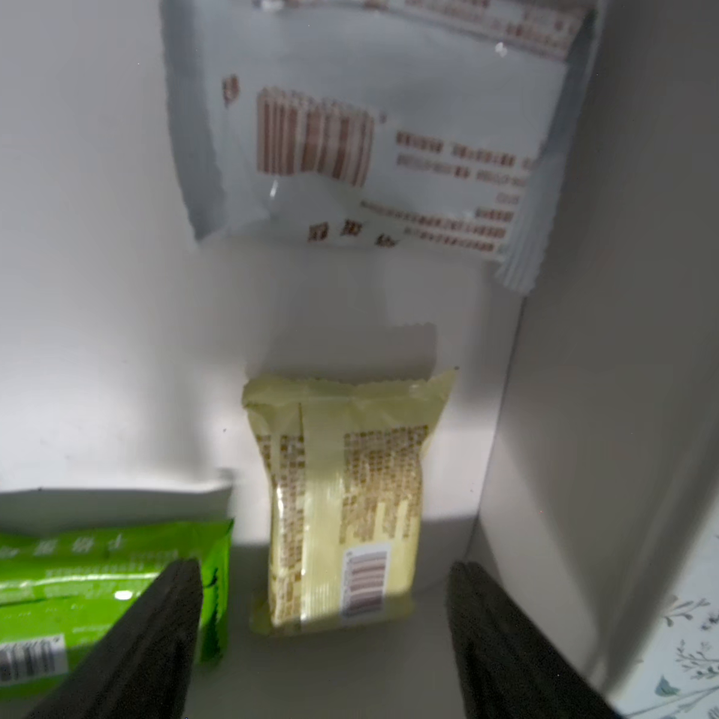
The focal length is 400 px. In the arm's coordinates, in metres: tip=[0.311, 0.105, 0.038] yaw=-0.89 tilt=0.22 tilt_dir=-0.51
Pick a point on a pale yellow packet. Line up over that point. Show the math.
Pale yellow packet: pixel (344, 486)
Where the gripper would land: (321, 534)
Gap right in the picture ≈ 0.006 m
Gap up in the picture ≈ 0.014 m
Picture right, in the arm's axes = (cos(yaw), sin(yaw)) = (cos(-0.89), sin(-0.89)) = (0.629, -0.777)
Picture up, in the arm's axes = (-sin(yaw), cos(yaw)) = (0.777, 0.629)
Move = gap right · picture right + gap up · picture up = 0.006 · (0.629, -0.777) + 0.014 · (0.777, 0.629) = (0.015, 0.004) m
New position = tip + move = (0.311, 0.105) + (0.015, 0.004) = (0.326, 0.109) m
Distance to move = √(0.015² + 0.004²) = 0.016 m
Already lined up (within 0.02 m)? 0.016 < 0.02, so yes
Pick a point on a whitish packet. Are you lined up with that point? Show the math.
Whitish packet: pixel (363, 142)
Where the gripper would land: (321, 534)
Gap right in the picture ≈ 0.007 m
Gap up in the picture ≈ 0.088 m
Picture right, in the arm's axes = (cos(yaw), sin(yaw)) = (cos(-0.89), sin(-0.89)) = (0.629, -0.777)
Picture up, in the arm's axes = (-sin(yaw), cos(yaw)) = (0.777, 0.629)
Move = gap right · picture right + gap up · picture up = 0.007 · (0.629, -0.777) + 0.088 · (0.777, 0.629) = (0.073, 0.050) m
New position = tip + move = (0.311, 0.105) + (0.073, 0.050) = (0.384, 0.155) m
Distance to move = √(0.073² + 0.050²) = 0.088 m
Lined up (within 0.02 m)? 0.088 ≥ 0.02, so no
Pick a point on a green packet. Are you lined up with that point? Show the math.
Green packet: pixel (52, 579)
Where the gripper would land: (321, 534)
Gap right in the picture ≈ -0.065 m
Gap up in the picture ≈ -0.001 m
Picture right, in the arm's axes = (cos(yaw), sin(yaw)) = (cos(-0.89), sin(-0.89)) = (0.629, -0.777)
Picture up, in the arm's axes = (-sin(yaw), cos(yaw)) = (0.777, 0.629)
Move = gap right · picture right + gap up · picture up = -0.065 · (0.629, -0.777) + (-0.001) · (0.777, 0.629) = (-0.042, 0.050) m
New position = tip + move = (0.311, 0.105) + (-0.042, 0.050) = (0.269, 0.155) m
Distance to move = √((-0.042)² + 0.050²) = 0.065 m
Lined up (within 0.02 m)? 0.065 ≥ 0.02, so no
